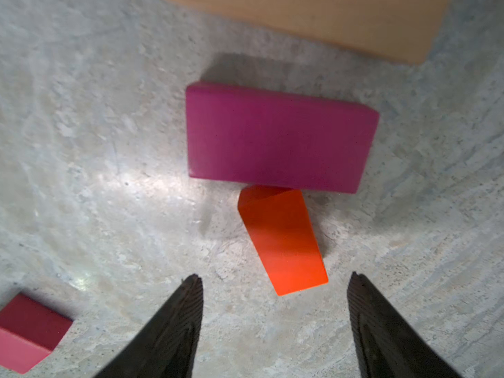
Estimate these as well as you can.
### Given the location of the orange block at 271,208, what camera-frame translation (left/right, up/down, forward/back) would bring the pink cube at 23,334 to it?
0.120 m to the right / 0.060 m up / 0.023 m back.

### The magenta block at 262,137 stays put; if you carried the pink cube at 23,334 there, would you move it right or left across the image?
Right.

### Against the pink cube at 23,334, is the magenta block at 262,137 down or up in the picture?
Up.

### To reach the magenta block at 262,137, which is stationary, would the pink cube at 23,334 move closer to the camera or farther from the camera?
Closer.

